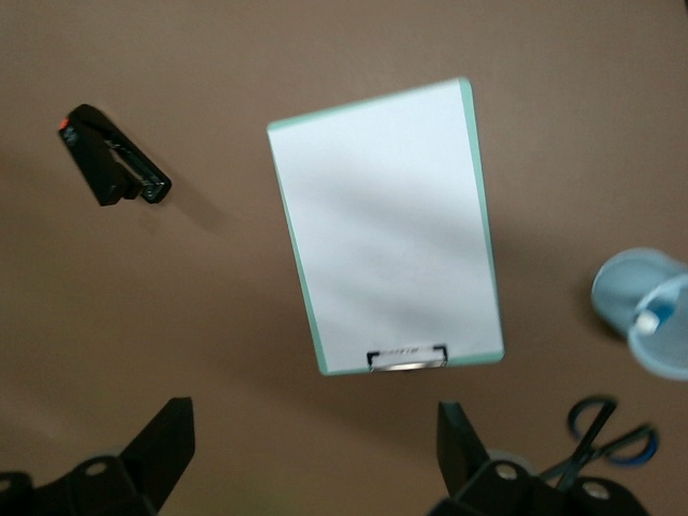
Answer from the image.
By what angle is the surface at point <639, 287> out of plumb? ~0 deg
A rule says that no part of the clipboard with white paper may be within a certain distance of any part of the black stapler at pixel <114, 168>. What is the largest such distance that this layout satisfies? ~133mm
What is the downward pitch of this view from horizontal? ~72 deg
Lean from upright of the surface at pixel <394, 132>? ~90 deg
